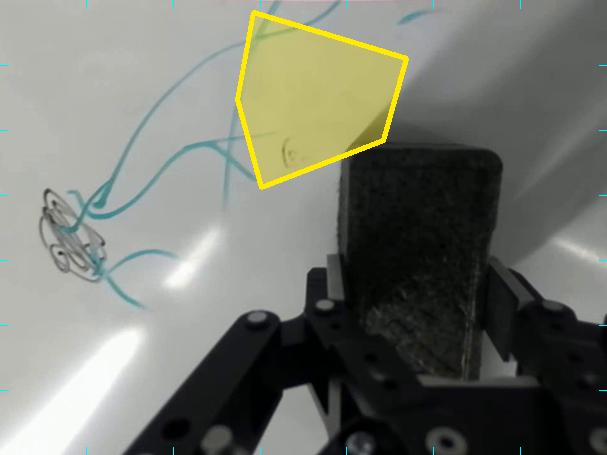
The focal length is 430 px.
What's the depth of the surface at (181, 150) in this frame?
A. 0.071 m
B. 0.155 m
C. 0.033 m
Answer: B. 0.155 m
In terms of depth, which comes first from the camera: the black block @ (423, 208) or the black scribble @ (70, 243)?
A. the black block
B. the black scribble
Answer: A. the black block
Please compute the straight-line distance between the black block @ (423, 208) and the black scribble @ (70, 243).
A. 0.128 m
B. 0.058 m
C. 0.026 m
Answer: A. 0.128 m
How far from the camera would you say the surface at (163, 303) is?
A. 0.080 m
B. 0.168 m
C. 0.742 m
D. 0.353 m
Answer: B. 0.168 m
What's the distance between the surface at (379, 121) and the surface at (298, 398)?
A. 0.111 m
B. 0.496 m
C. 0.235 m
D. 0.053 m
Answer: A. 0.111 m
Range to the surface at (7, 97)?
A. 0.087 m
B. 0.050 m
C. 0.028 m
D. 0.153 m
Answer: D. 0.153 m
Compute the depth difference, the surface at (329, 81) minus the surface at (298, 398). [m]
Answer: -0.025 m.
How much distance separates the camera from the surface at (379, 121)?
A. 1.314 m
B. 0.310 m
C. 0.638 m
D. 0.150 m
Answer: D. 0.150 m
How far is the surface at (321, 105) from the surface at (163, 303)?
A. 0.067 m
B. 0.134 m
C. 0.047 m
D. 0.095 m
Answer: D. 0.095 m
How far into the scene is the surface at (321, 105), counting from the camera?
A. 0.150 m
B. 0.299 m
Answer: A. 0.150 m
